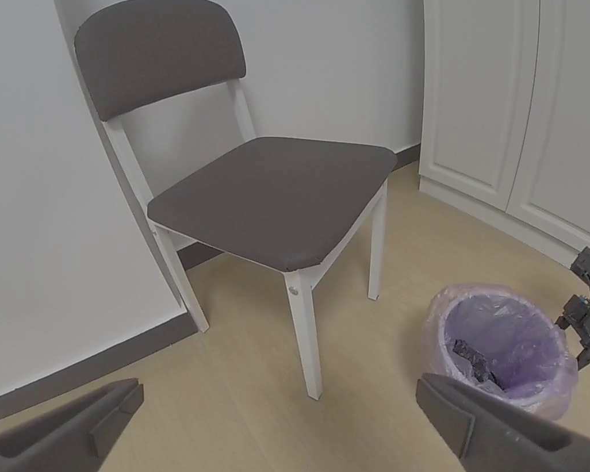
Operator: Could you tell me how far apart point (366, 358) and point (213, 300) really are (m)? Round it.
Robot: 0.48 meters
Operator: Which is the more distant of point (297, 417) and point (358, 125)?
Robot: Point (358, 125) is deeper.
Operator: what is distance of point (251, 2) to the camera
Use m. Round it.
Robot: It's about 0.73 meters away.
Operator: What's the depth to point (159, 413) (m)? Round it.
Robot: It's roughly 0.60 meters from the lens.
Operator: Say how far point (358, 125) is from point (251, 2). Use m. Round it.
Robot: My estimate is 0.63 meters.
